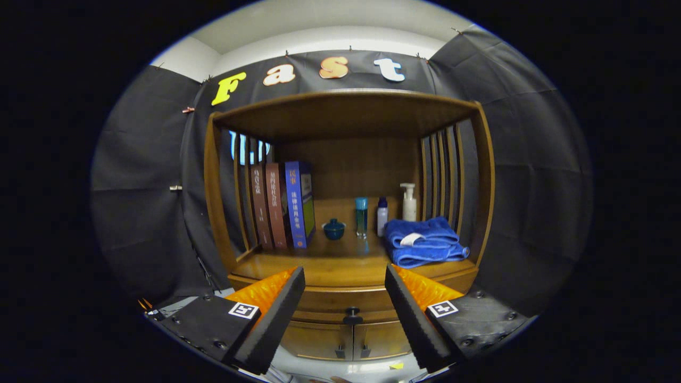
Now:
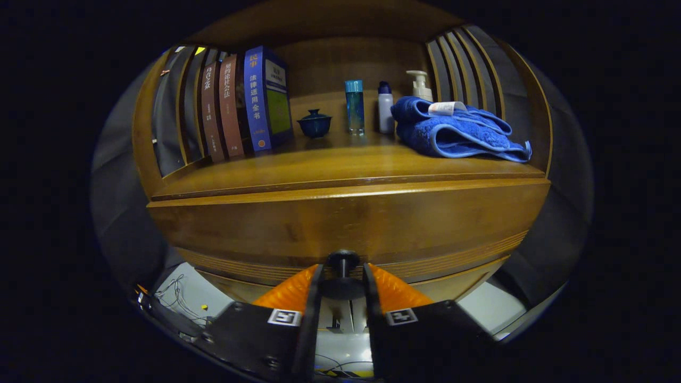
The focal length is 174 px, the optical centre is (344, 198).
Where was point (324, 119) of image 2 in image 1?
[340, 230]
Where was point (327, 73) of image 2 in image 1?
[342, 179]
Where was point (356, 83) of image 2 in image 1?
[363, 200]
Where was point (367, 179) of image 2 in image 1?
[364, 287]
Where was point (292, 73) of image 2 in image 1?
[316, 176]
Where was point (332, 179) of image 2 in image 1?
[351, 287]
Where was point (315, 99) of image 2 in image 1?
[333, 201]
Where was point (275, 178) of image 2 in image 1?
[327, 284]
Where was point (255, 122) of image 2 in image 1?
[296, 229]
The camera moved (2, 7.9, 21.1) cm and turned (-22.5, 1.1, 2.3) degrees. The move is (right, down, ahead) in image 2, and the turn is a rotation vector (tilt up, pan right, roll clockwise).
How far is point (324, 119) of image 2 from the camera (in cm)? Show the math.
Same point in image 1: (340, 230)
Lens distortion: too large to triangulate
Depth by eye ≈ 32.0 cm
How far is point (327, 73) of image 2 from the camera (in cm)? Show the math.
Same point in image 1: (342, 179)
Lens distortion: too large to triangulate
Depth by eye ≈ 37.1 cm
